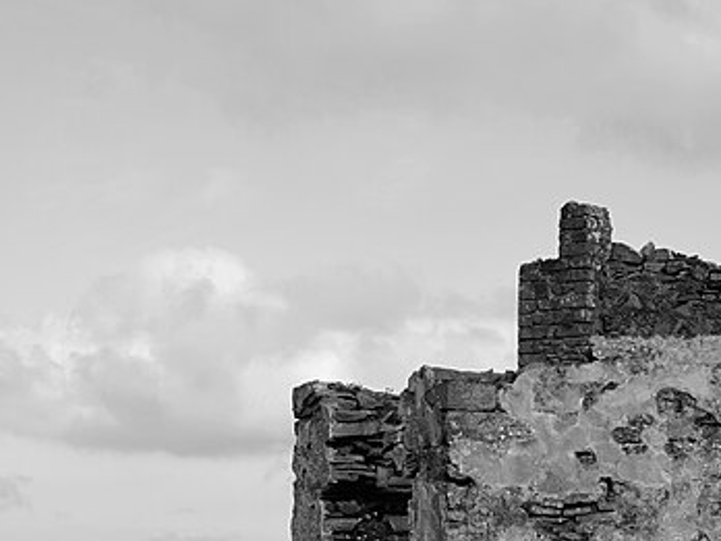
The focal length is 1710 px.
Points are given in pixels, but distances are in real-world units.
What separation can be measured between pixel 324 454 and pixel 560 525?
178 inches

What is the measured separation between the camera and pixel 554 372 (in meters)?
15.5

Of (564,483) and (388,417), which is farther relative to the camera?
(388,417)

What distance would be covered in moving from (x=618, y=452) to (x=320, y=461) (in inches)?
196

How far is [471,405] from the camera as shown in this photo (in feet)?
51.1

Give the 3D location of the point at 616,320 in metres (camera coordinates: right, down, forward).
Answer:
(2.42, 0.47, 16.13)

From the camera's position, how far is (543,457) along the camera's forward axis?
1541 cm

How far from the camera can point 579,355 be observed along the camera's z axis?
15.6 m

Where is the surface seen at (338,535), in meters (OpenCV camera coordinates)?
(-0.24, 2.96, 19.13)

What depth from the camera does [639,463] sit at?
15.2 m

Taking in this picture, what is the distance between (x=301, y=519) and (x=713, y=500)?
6378mm

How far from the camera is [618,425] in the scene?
15322 mm

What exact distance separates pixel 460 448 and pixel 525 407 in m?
0.69

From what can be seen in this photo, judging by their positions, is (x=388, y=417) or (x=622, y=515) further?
(x=388, y=417)

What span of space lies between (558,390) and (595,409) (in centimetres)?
38

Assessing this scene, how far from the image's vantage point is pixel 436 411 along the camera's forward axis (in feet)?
51.6

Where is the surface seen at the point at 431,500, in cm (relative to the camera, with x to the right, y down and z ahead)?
(66, 211, 1573)

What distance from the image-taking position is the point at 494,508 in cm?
1539

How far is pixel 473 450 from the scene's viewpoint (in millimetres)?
15481

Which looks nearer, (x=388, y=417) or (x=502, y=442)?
(x=502, y=442)

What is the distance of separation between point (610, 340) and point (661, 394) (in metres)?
0.67
